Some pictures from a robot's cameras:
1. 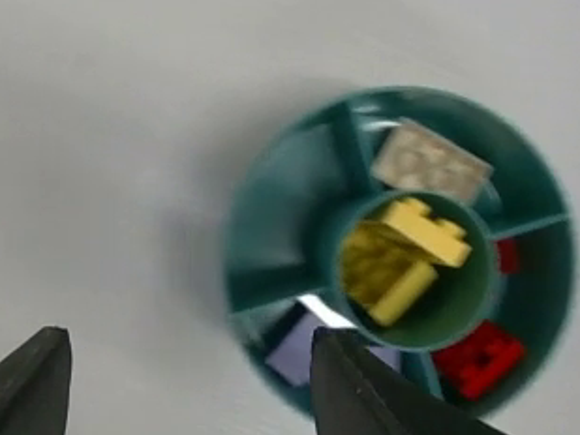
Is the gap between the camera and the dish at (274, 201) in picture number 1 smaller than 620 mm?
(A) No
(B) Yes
B

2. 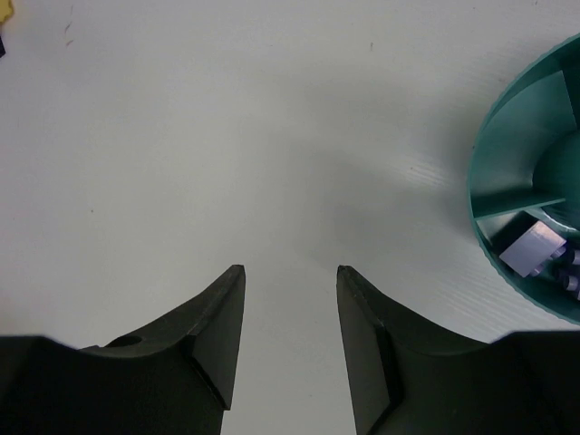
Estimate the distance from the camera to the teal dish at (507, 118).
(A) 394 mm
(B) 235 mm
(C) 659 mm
B

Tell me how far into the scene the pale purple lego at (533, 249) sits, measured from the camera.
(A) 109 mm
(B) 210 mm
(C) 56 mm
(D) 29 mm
B

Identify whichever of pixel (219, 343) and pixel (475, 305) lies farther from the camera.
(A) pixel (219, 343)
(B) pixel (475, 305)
B

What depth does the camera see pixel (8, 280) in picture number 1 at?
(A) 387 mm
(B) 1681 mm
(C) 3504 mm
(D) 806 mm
A

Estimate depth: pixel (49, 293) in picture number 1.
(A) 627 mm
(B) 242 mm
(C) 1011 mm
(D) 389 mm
D

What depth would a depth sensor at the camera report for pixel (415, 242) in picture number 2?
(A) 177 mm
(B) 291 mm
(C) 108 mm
B

